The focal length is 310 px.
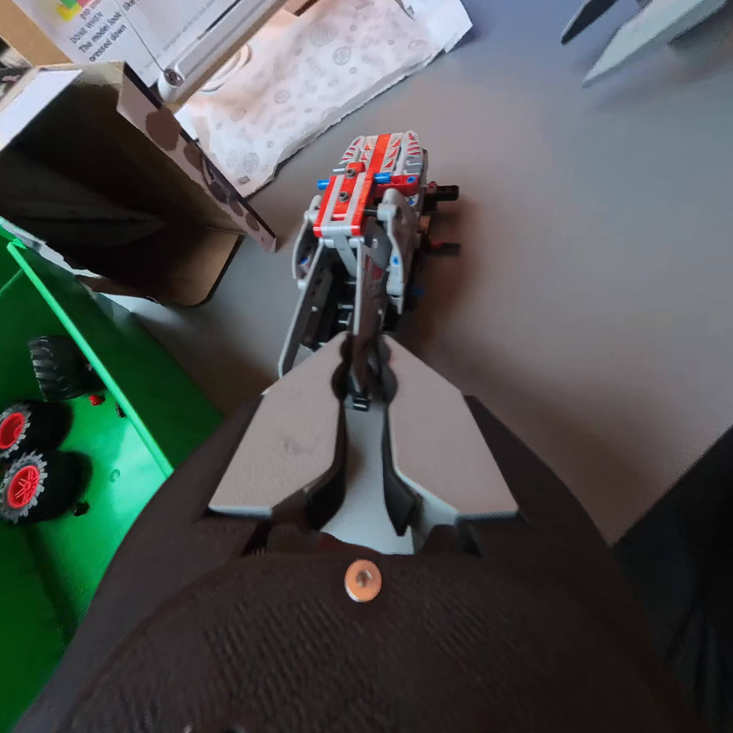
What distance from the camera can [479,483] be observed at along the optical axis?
0.069m

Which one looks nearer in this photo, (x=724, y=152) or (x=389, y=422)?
(x=389, y=422)

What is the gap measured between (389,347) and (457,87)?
30.7cm

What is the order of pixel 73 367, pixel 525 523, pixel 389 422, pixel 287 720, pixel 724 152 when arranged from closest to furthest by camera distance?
pixel 287 720, pixel 525 523, pixel 389 422, pixel 724 152, pixel 73 367

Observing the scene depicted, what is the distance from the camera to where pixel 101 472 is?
253mm

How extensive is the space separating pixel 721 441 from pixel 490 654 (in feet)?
0.892

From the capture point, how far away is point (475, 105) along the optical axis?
27.1 centimetres

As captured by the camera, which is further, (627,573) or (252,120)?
(252,120)

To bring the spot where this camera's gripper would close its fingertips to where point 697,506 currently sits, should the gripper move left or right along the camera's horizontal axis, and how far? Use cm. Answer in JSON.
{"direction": "right", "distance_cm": 23.4}

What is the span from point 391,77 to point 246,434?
1.237 ft

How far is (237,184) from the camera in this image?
315 mm

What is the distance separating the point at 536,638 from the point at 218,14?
1.500 feet

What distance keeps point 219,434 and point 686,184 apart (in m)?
0.308

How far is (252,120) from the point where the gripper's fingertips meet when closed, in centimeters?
31.8

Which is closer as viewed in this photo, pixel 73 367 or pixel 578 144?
pixel 578 144

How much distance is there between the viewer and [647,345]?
180 mm

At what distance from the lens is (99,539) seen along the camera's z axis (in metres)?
0.235

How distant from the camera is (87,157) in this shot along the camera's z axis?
0.253 m

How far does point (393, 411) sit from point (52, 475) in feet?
0.993

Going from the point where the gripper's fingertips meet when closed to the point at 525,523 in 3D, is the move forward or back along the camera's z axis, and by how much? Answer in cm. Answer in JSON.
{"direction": "back", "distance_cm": 9.0}

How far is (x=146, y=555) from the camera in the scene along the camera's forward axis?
0.186 feet

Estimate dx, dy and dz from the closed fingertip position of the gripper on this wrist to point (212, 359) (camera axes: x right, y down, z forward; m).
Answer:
(-0.132, 0.009, 0.112)

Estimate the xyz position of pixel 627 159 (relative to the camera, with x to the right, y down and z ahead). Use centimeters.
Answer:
(18.4, -14.6, 21.7)

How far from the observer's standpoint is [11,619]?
0.687ft

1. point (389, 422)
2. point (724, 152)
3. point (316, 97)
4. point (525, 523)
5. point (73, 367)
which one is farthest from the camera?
point (316, 97)

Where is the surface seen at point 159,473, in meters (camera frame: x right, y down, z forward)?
(-0.160, 0.083, 0.238)

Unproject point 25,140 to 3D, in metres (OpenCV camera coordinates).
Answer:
(-0.252, -0.167, 0.227)
